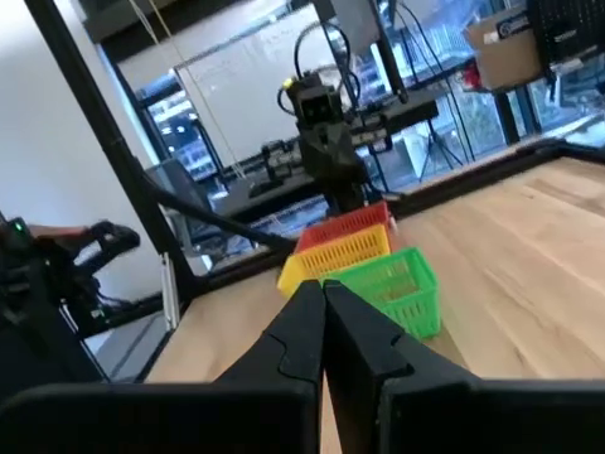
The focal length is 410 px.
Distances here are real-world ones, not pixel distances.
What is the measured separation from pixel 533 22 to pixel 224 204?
1819 mm

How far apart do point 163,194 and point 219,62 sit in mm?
2785

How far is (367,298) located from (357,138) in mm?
240

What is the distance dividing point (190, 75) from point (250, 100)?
529 mm

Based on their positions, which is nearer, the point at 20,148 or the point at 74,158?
the point at 20,148

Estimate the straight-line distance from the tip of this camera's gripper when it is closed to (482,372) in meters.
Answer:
0.294

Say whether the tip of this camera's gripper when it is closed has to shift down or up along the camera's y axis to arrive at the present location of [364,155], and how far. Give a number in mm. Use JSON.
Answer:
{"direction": "up", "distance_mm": 126}

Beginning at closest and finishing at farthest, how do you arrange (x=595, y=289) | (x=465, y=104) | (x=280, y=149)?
(x=595, y=289) → (x=280, y=149) → (x=465, y=104)

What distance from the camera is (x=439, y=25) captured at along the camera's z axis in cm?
339.0

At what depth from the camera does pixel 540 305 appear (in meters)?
0.391

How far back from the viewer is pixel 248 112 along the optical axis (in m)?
3.272

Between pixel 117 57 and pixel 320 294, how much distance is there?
400.3 centimetres

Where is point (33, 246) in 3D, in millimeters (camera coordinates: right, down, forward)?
(-519, 37, 761)

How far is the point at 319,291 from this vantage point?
9.7cm

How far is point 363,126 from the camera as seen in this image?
1.962 ft

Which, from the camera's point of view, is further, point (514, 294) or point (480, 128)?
point (480, 128)

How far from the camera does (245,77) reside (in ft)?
10.578

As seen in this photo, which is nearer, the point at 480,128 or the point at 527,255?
the point at 527,255

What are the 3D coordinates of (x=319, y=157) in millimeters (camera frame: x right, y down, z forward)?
(23, -97, 565)

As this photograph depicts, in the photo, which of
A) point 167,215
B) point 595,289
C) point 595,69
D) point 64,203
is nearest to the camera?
point 595,289

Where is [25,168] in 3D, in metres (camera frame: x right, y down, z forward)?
(-1.974, -0.419, 2.808)

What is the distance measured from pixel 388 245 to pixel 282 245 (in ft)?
0.967

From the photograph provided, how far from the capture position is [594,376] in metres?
0.300

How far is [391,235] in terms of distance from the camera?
2.205ft

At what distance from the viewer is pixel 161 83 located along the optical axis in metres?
3.483

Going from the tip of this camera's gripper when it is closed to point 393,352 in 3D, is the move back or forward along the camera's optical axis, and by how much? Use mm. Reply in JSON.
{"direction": "back", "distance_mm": 43}

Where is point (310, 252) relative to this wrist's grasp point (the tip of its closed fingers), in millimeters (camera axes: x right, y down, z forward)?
(5, 20, 502)
